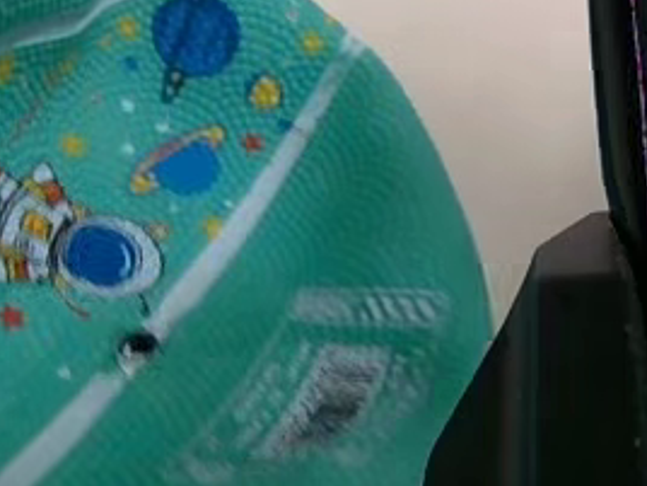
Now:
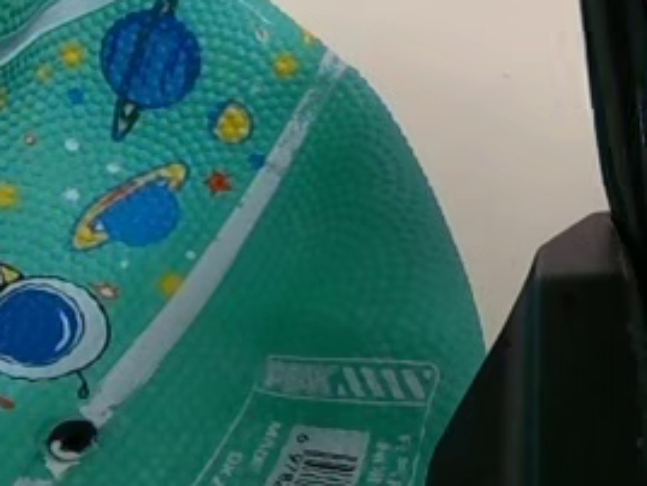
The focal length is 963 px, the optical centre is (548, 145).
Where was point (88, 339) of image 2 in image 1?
[145, 269]
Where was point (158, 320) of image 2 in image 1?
[204, 254]
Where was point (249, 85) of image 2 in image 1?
[280, 59]
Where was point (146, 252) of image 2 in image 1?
[191, 200]
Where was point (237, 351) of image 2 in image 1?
[272, 283]
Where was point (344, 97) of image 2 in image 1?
[362, 73]
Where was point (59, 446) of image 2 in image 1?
[129, 350]
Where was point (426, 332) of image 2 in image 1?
[432, 270]
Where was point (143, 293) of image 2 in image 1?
[190, 233]
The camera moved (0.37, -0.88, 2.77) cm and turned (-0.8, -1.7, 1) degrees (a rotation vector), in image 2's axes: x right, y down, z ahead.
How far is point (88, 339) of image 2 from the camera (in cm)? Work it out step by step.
Same point in image 1: (145, 269)
Lens distortion: small
Corrected for the turn = (145, 269) rotated by (0.8, 1.7, -1) degrees = (181, 261)
Disparity in x = 181 - 88 = 93 px
Pixels from centre = 181 - 548 = -367 px
Depth = (focal length * move right - pixels from centre * move ahead) / disparity = (963 * 0.37 - (-367) * 2.77) / 93 = (356.31 - (-1016.59)) / 93 = 1372.9 / 93 = 14.8 cm
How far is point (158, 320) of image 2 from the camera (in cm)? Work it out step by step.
Same point in image 1: (204, 254)
Lens distortion: small
Corrected for the turn = (204, 254) rotated by (0.8, 1.7, -1) degrees = (238, 245)
Disparity in x = 238 - 158 = 80 px
Pixels from centre = 238 - 548 = -310 px
Depth = (focal length * move right - pixels from centre * move ahead) / disparity = (963 * 0.37 - (-310) * 2.77) / 80 = (356.31 - (-858.7)) / 80 = 1215.01 / 80 = 15.2 cm
